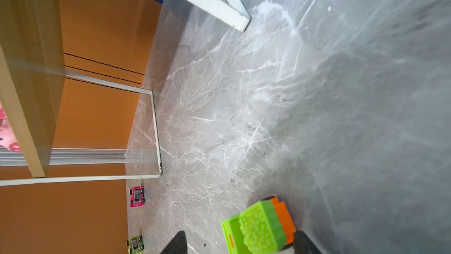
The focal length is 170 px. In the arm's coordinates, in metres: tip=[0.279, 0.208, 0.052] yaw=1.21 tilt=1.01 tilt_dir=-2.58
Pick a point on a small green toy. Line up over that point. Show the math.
Small green toy: at (135, 241)
Going straight down, the gripper lands at: (250, 234)
Gap right in the image ≈ -0.420 m
Gap up in the image ≈ -0.153 m
Image right, in the arm's axes = (cos(yaw), sin(yaw)) = (cos(1.21), sin(1.21)) = (0.353, 0.936)
Image up, in the arm's axes = (-sin(yaw), cos(yaw)) = (-0.936, 0.353)
Move = gap right * image right + gap up * image up = -0.420 * (0.353, 0.936) + (-0.153) * (-0.936, 0.353) = (-0.005, -0.447) m
New position = tip + move = (0.279, 0.208) + (-0.005, -0.447) = (0.274, -0.239) m
Distance to move = sqrt((-0.005)^2 + (-0.447)^2) = 0.447 m
Lined up before moving (within 0.02 m)? 0.447 >= 0.02, so no
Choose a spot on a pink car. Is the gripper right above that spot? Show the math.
Pink car: at (137, 191)
Going straight down, the gripper lands at: (250, 234)
Gap right in the image ≈ -0.421 m
Gap up in the image ≈ -0.041 m (measured parallel to the ground, though from here the point appears above the landing spot)
Image right, in the arm's axes = (cos(yaw), sin(yaw)) = (cos(1.21), sin(1.21)) = (0.353, 0.936)
Image up, in the arm's axes = (-sin(yaw), cos(yaw)) = (-0.936, 0.353)
Move = gap right * image right + gap up * image up = -0.421 * (0.353, 0.936) + (-0.041) * (-0.936, 0.353) = (-0.110, -0.409) m
New position = tip + move = (0.279, 0.208) + (-0.110, -0.409) = (0.169, -0.201) m
Distance to move = sqrt((-0.110)^2 + (-0.409)^2) = 0.424 m
Lined up (within 0.02 m)? 0.424 >= 0.02, so no
